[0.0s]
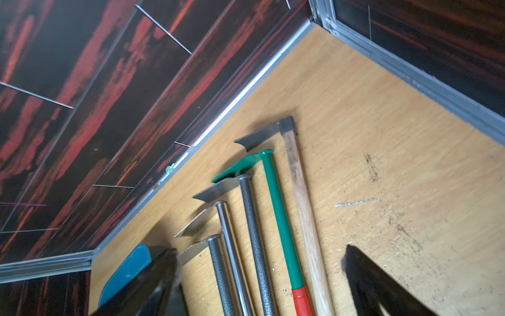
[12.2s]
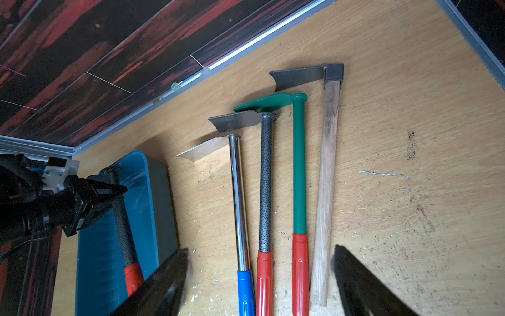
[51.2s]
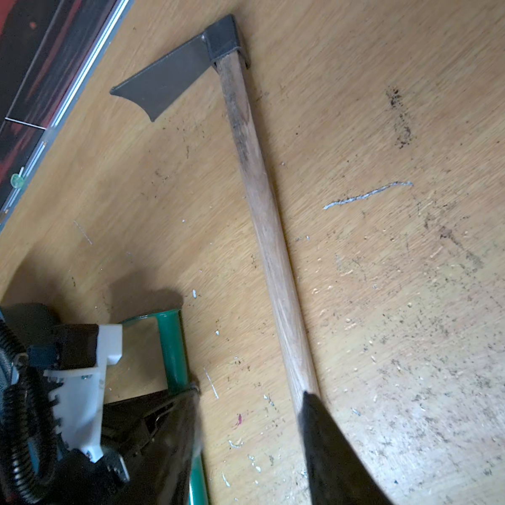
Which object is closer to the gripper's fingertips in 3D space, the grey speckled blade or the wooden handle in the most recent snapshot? the wooden handle
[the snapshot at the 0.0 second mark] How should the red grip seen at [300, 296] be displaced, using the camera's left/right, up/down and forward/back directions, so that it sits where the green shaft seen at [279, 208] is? left: 2.4 centimeters, up: 10.7 centimeters, forward: 5.4 centimeters
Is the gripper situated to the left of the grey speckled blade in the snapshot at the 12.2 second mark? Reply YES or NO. NO
